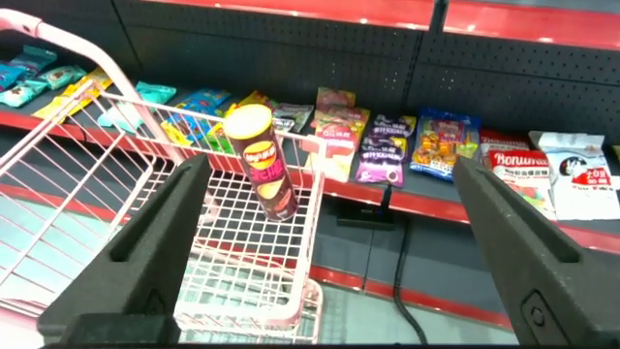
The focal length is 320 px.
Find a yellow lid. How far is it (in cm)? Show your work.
Pixel: (248, 120)
Edge pixels: (223, 129), (270, 114)
Apparent size = sqrt((270 - 223)^2 + (129 - 114)^2) = 49 px
True size: about 6.7 cm
Depth = focal length * true size / apparent size = 320 * 6.7 / 49 = 43.8 cm
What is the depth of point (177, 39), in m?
0.91
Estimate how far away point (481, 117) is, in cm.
85.2
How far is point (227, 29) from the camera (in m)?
0.84
